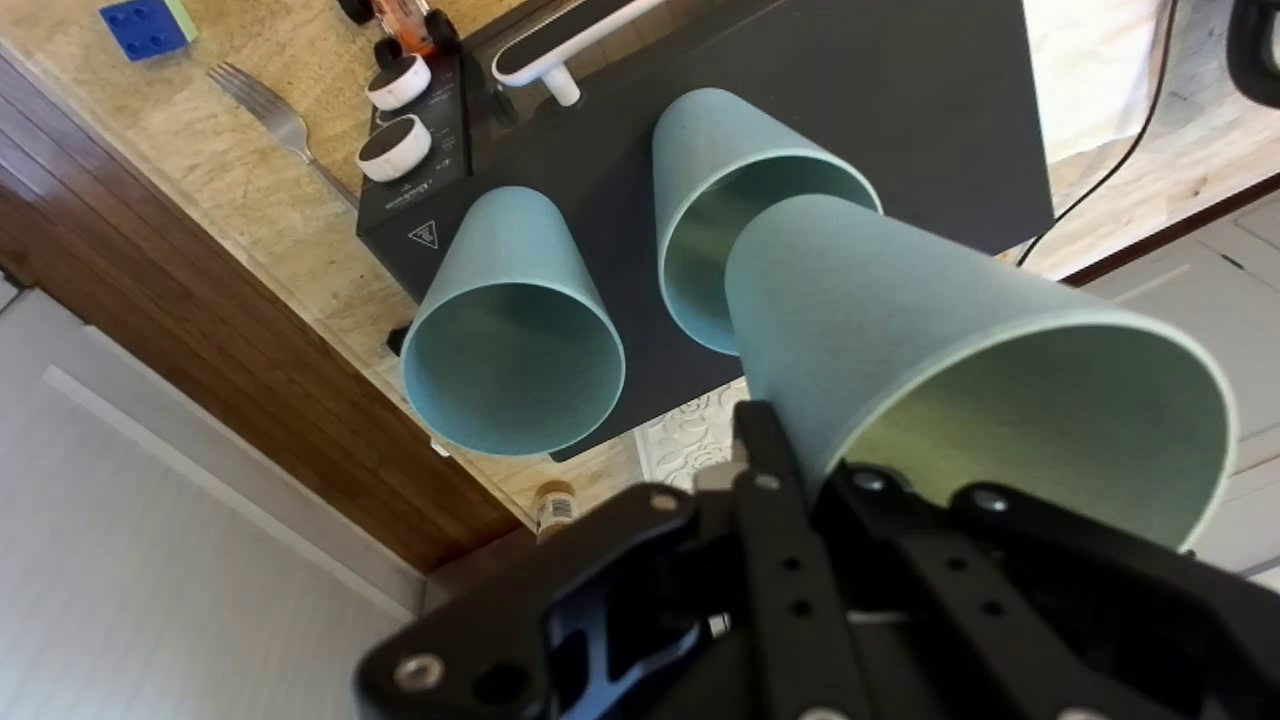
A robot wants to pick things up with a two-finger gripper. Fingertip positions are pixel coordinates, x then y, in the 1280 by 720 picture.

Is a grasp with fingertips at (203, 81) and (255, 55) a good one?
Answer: Yes

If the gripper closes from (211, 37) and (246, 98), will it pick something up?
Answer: No

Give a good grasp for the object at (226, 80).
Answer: [[214, 93], [263, 69]]

